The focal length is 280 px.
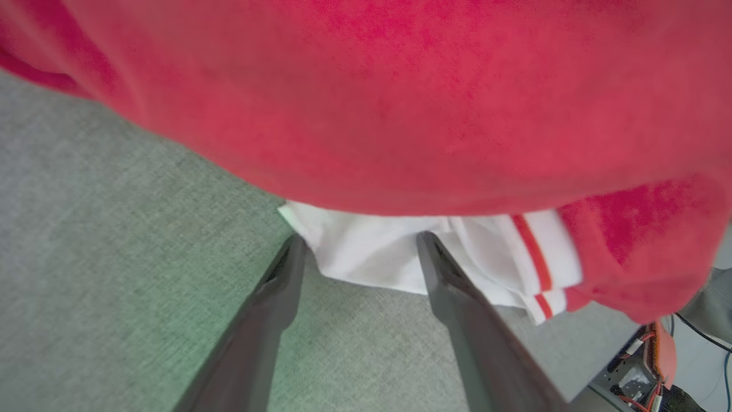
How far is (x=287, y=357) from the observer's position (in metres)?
0.104

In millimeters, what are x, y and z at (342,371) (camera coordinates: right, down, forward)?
(-9, 68, 109)

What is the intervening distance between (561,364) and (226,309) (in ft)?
0.502

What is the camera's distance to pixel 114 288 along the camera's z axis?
0.093 meters

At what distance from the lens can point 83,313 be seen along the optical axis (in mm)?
92

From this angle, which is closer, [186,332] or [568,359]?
[186,332]

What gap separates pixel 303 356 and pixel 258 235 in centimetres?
5.0

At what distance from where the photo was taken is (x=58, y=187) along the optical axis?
0.088m

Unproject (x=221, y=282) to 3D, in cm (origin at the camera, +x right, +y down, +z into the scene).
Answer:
(-4.9, 2.9, 9.6)

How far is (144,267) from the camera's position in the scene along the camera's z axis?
3.66 inches

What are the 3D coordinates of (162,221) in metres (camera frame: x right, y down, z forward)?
(-0.067, 0.008, 0.092)

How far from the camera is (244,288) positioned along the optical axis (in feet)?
0.319

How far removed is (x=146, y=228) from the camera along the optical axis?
0.301ft

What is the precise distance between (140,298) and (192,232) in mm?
30

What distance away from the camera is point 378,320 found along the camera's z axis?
0.353 feet

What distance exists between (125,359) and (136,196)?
0.059 metres

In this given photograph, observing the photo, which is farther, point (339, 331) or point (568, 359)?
point (568, 359)

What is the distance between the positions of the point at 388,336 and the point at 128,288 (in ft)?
0.309

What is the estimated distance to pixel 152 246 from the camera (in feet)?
0.304

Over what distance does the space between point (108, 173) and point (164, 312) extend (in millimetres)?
51

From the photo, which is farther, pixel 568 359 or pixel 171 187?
pixel 568 359
